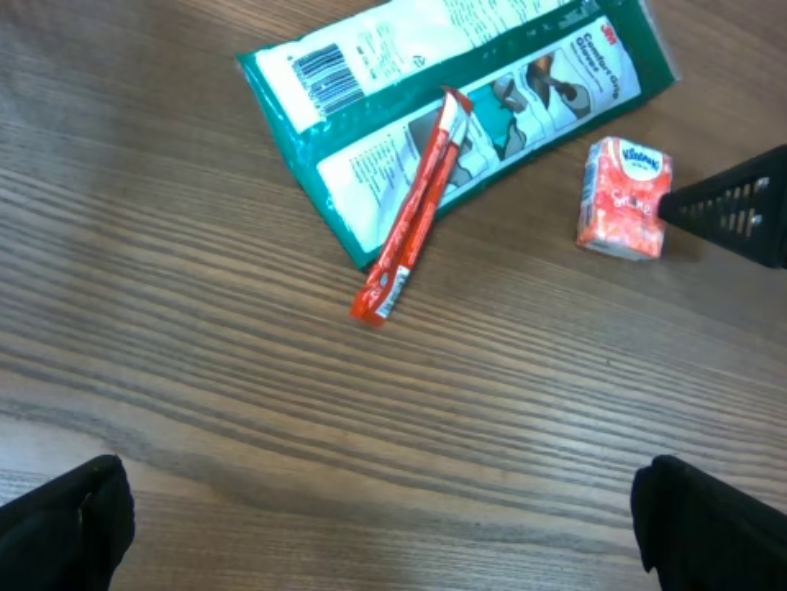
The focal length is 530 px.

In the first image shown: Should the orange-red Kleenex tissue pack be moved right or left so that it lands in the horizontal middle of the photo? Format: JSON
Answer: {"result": "left"}
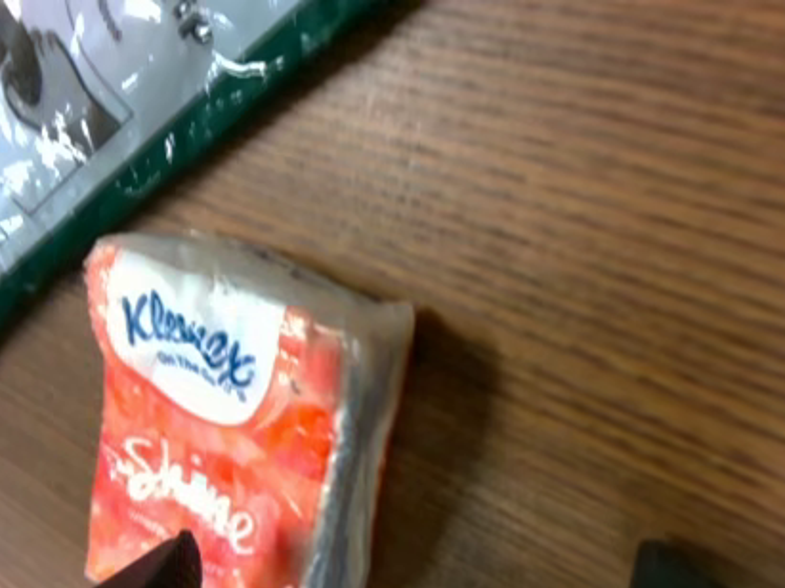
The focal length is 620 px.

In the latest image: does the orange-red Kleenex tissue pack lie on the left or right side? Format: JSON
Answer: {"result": "left"}
